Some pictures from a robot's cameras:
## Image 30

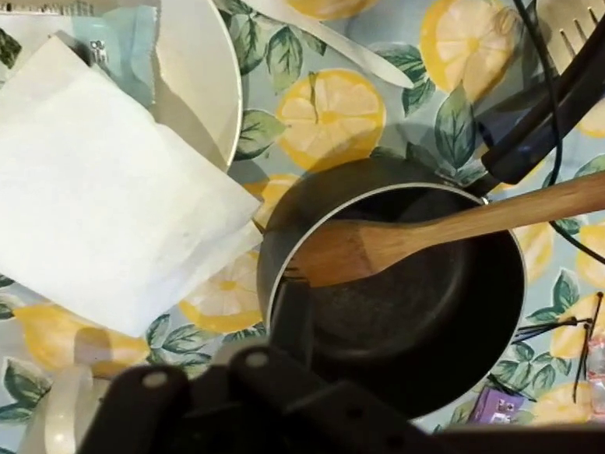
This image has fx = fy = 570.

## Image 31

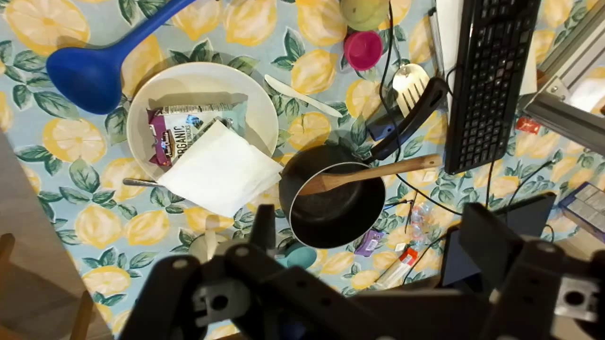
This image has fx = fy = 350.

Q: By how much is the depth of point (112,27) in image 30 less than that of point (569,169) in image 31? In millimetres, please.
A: 587
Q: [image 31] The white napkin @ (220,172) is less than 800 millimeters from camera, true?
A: Yes.
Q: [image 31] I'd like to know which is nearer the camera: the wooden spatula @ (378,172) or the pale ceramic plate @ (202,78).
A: pale ceramic plate
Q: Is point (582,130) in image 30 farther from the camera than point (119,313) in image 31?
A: No.
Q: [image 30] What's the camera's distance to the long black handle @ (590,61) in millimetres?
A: 306
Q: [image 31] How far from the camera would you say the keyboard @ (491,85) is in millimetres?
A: 631
